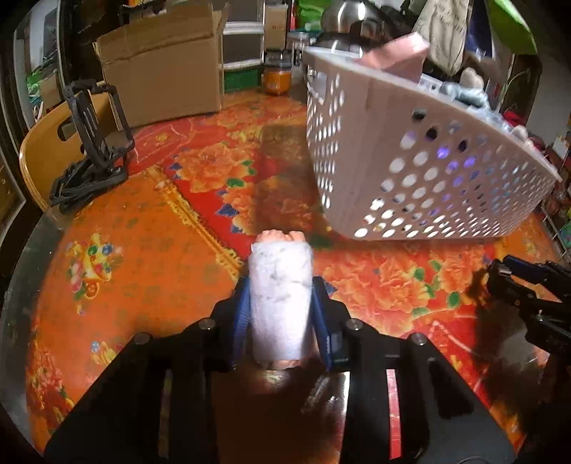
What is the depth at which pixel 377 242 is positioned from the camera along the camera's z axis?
170 mm

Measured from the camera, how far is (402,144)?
0.284ft

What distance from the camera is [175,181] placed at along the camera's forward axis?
21.0 centimetres

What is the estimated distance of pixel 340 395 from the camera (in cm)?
9.6

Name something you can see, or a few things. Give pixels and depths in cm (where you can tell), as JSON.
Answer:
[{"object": "orange jar", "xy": [277, 77], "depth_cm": 37.6}, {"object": "black folding stand", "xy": [93, 142]}, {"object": "pink cloth", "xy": [396, 54], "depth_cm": 11.0}, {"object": "cardboard box", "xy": [161, 71], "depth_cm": 24.5}, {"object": "white perforated basket", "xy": [410, 167], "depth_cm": 9.7}, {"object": "wooden chair", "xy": [46, 142]}]

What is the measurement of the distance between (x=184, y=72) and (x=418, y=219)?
36.6 cm

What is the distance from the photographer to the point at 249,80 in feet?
1.42

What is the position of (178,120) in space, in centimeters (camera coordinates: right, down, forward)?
(-17.7, -18.4, 32.2)

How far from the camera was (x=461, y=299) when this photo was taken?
132mm

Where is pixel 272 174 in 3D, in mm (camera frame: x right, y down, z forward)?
(-8, -53, 222)

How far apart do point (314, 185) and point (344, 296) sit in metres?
0.12

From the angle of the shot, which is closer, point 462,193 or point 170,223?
point 462,193

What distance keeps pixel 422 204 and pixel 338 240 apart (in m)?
0.07

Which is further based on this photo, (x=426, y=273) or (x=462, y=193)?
(x=426, y=273)

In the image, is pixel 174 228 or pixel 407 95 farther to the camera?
pixel 174 228

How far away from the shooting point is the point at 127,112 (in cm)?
28.0

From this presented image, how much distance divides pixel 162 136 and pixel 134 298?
0.26 metres

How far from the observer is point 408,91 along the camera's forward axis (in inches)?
2.51
